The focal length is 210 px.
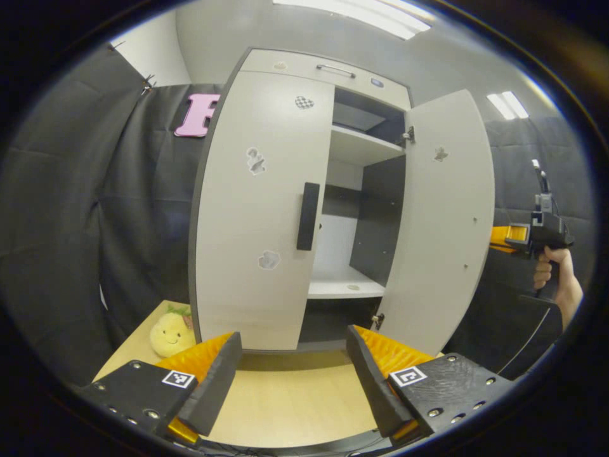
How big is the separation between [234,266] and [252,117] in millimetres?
391

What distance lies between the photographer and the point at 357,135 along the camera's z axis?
1.576 ft

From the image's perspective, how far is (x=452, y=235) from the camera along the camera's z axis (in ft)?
1.20

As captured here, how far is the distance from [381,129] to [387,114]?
78mm

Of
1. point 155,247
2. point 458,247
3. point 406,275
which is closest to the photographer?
point 458,247

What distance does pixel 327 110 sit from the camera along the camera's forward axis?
1.427 feet

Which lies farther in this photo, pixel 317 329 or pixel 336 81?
pixel 317 329

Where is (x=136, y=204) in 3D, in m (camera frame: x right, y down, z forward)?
(-0.808, -0.139, 0.727)

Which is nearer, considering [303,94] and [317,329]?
[303,94]

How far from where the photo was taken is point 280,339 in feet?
1.67

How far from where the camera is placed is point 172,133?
2.519ft

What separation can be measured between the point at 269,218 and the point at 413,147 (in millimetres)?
454

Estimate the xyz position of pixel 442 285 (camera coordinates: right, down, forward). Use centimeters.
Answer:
(32.6, 14.8, 37.8)

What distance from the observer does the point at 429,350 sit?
34.7 centimetres

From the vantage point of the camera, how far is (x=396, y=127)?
530 mm

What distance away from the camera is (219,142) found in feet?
1.23

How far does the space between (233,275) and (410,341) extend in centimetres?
51.5
